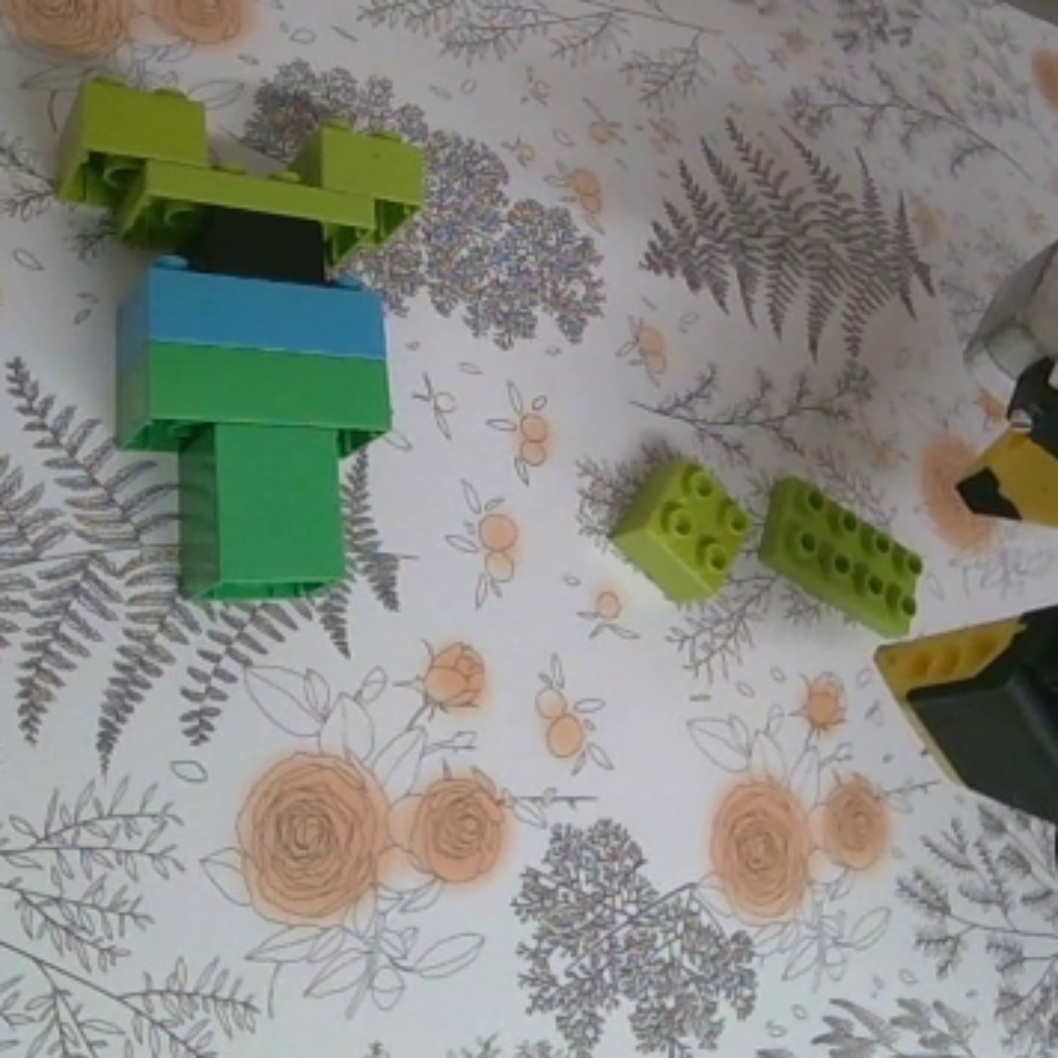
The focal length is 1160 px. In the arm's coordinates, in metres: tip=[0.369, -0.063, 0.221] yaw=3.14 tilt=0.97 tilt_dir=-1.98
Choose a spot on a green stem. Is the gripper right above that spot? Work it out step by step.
Green stem: at (248, 355)
Going straight down, the gripper lands at: (35, 846)
Error right in the picture ≈ 0.029 m
Error up in the picture ≈ 0.112 m
Picture right, in the arm's axes = (cos(yaw), sin(yaw)) = (cos(3.14), sin(3.14)) = (-1.000, 0.002)
Picture up, in the arm's axes = (-sin(yaw), cos(yaw)) = (-0.002, -1.000)
Move = error right * picture right + error up * picture up = 0.029 * (-1.000, 0.002) + 0.112 * (-0.002, -1.000) = (-0.029, -0.112) m
Goal = tip + move = (0.369, -0.063) + (-0.029, -0.112) = (0.340, -0.175) m
Distance to move = sqrt((-0.029)^2 + (-0.112)^2) = 0.116 m
Lined up (within 0.02 m)? 0.116 >= 0.02, so no
